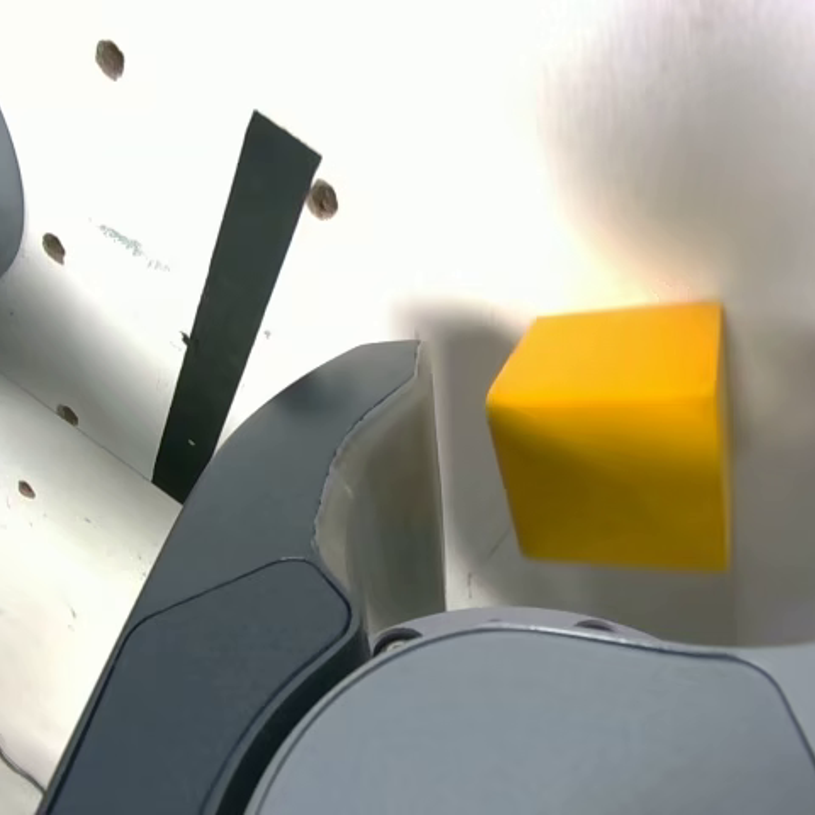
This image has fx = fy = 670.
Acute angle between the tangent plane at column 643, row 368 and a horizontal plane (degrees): 90°
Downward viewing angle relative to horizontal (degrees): 50°
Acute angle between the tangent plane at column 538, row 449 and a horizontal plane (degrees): 2°
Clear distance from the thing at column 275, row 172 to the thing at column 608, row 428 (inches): 2.5 inches
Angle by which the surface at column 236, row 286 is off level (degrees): 0°
